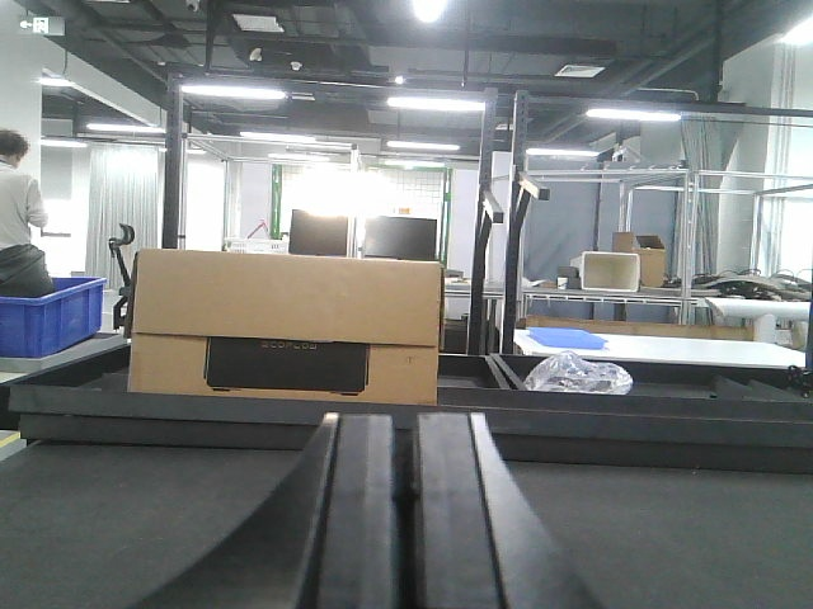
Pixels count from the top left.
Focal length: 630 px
Input: Determine the length of the package at 226,324.
Options: 0.8 feet | 1.5 feet | 2.7 feet
Output: 1.5 feet
Input: check: width of the package at 226,324 < 0.3 feet?
Options: No | Yes
Output: No
Input: Work out whether the plastic bag at 565,373 or the package at 226,324 is the more distant one.
Options: the package | the plastic bag
Output: the plastic bag
Input: Estimate depth: the blue bin at 38,326.
Options: 2.8 feet | 10.0 feet | 5.3 feet
Output: 5.3 feet
